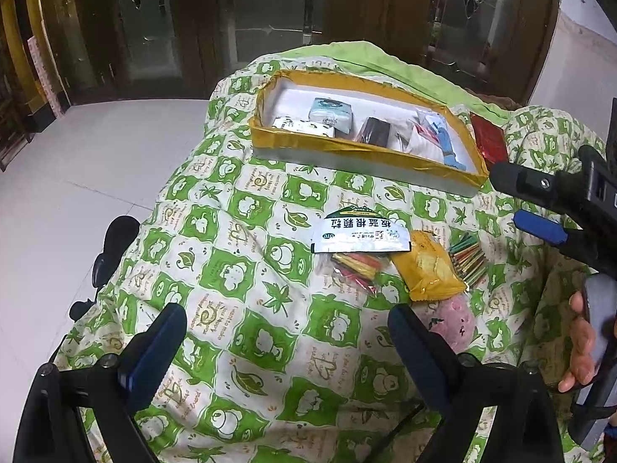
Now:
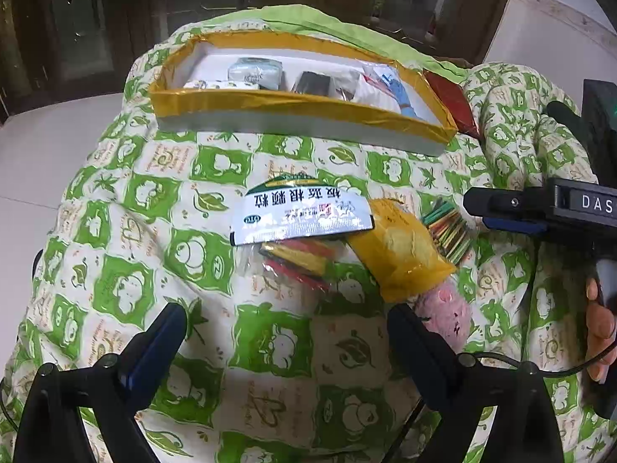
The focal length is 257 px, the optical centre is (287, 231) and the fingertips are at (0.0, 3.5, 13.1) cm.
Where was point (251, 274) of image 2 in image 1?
[323, 273]
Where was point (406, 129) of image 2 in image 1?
[447, 175]
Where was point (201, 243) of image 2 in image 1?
[290, 248]
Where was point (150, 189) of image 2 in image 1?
[250, 204]
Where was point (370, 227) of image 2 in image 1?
[408, 250]
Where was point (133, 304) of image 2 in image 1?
[236, 284]
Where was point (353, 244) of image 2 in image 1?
[395, 261]
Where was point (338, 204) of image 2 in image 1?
[388, 232]
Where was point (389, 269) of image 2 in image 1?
[417, 280]
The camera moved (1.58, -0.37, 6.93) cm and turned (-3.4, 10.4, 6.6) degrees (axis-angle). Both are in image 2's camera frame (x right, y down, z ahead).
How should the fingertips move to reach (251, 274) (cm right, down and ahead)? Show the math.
Same point in image 1: (323, 273)
Lens distortion: small
Corrected for the turn = (323, 273) rotated by (3.4, -10.4, -6.6) degrees = (280, 255)
Shift in x = 280 - 251 = 29 px
Pixels from centre = 280 - 287 = -7 px
Depth = (focal length × move right - pixels from centre × move ahead) / shift = (257 × 1.58 - (-7) × 6.93) / 29 = (406.06 - (-48.51)) / 29 = 454.57 / 29 = 15.7 cm
Right of the camera = (x - centre x) × depth / focal length = (251 - 287) × 15.7 / 257 = -2.2 cm
Down from the camera = (y - centre y) × depth / focal length = (274 - 231) × 15.7 / 257 = 2.6 cm
From the fingertips = (right, down, depth) - fingertips = (-2.2, 2.6, 15.7) - (0.0, 3.5, 13.1) = (-2.2, -0.9, 2.6) cm
Between the fingers? no
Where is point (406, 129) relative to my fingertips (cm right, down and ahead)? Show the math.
Same point in image 1: (447, 175)
Lens distortion: too large to triangulate
Estimated depth ≈ 20.7 cm
Right of the camera ≈ 11.0 cm
Down from the camera ≈ -9.5 cm
From the fingertips = (right, down, depth) - fingertips = (11.0, -9.5, 20.7) - (0.0, 3.5, 13.1) = (11.0, -13.0, 7.6) cm
Between the fingers? no
